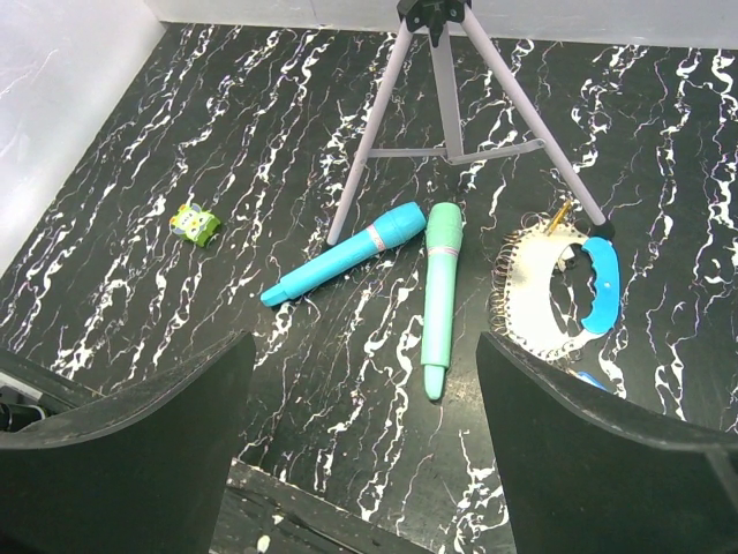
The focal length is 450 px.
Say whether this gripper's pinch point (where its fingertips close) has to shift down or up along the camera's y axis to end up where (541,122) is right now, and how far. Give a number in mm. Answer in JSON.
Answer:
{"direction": "up", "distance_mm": 176}

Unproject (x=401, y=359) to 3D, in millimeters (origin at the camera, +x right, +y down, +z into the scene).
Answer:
(38, 92, 534)

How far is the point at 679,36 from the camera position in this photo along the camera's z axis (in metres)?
0.607

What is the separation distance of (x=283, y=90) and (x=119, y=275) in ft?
1.327

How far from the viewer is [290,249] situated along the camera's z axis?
0.636 metres

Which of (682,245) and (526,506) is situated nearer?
(526,506)

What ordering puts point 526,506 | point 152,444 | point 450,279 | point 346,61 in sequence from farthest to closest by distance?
point 346,61 → point 450,279 → point 526,506 → point 152,444

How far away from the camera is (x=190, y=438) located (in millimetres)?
97

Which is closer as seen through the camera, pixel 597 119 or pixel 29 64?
pixel 597 119

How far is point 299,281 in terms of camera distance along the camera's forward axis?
57.8cm

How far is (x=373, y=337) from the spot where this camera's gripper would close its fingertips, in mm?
408

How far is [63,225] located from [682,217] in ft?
3.039

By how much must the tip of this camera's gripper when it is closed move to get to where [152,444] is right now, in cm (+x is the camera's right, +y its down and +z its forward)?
(-3.7, 0.9, -6.9)

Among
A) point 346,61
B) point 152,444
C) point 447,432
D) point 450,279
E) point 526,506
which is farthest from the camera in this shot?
point 346,61

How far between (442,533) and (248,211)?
0.498 metres

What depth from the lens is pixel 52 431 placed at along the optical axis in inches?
2.65

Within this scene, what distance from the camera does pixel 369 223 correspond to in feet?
2.039

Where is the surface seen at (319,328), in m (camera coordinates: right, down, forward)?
(-0.063, 0.059, 0.577)

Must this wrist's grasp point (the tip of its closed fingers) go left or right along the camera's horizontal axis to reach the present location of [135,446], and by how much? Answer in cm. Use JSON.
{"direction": "left", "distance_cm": 3.7}

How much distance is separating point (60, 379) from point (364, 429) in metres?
0.462

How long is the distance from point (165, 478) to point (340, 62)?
79.2 centimetres

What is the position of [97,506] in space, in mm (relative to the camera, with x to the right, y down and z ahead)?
(-39, 32, 64)

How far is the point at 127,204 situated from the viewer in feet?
2.471

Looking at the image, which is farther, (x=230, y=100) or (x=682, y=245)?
(x=230, y=100)

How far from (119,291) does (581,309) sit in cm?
64.4

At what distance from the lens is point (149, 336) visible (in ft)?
2.088

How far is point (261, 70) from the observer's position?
2.644ft
